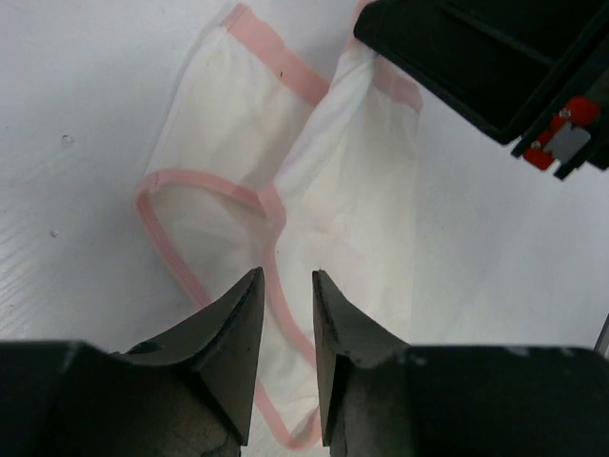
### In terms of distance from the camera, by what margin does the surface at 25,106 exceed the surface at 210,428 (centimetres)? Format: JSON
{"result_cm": 7.6}

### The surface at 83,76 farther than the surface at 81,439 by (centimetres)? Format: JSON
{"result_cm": 12.0}

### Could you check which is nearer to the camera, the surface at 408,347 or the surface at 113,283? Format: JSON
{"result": "surface at 408,347"}

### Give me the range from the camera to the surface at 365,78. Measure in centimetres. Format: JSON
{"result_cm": 17.0}

